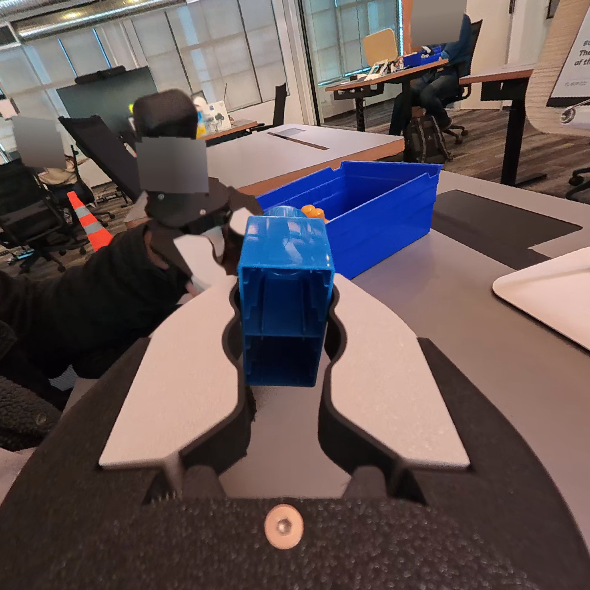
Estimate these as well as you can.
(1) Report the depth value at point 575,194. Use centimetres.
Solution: 205 centimetres.
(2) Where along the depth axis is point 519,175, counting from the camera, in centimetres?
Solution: 251 centimetres.
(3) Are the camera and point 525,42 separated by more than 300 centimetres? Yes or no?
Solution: Yes.
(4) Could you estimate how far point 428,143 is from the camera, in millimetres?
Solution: 3183 millimetres.
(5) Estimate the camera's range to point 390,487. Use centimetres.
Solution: 7 centimetres.
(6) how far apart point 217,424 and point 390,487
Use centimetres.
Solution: 4 centimetres.
